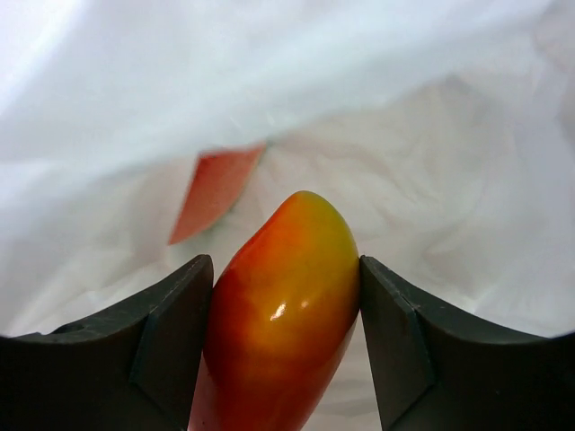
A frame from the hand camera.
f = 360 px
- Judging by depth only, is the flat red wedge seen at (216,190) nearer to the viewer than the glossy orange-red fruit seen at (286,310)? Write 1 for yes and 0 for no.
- 0
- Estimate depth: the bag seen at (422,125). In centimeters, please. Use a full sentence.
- Relative to the camera, the bag seen at (422,125) sits at a depth of 23.8 cm.
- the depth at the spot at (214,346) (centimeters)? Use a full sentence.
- The distance from the camera to the spot at (214,346) comes out to 12.0 cm.
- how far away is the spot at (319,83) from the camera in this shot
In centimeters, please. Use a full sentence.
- The z-distance from the camera to the spot at (319,83) is 26.9 cm.
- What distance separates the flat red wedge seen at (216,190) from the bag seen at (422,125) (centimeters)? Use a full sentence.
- From the flat red wedge seen at (216,190) to the bag seen at (422,125) it is 14.6 cm.
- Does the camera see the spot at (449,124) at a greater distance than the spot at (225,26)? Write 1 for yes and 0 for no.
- 0
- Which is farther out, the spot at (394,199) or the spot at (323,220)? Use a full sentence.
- Of the spot at (394,199) and the spot at (323,220), the one sitting further away is the spot at (394,199).
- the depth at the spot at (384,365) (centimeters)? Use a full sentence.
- The distance between the lens and the spot at (384,365) is 10.6 cm.
